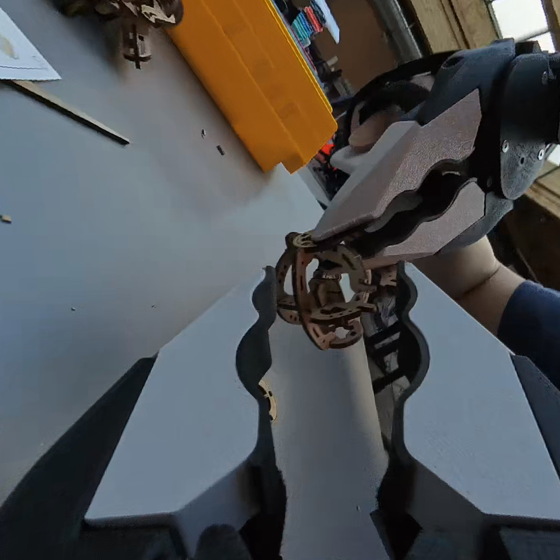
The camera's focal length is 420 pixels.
point (88,111) camera depth: 25.2 centimetres
estimated depth of point (323,220): 17.5 centimetres
point (32,398) observed depth: 13.3 centimetres
distance from camera to point (421,69): 22.3 centimetres
shallower of point (141,323) and point (83,135): point (141,323)
